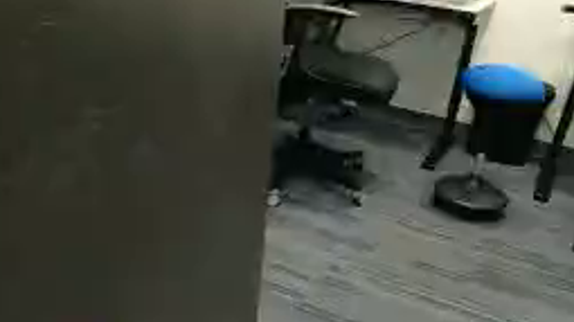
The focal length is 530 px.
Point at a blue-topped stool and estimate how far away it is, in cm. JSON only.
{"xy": [505, 84], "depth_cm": 198.2}
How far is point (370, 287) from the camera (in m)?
1.770
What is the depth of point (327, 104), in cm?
210.6
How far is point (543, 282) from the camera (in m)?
1.898
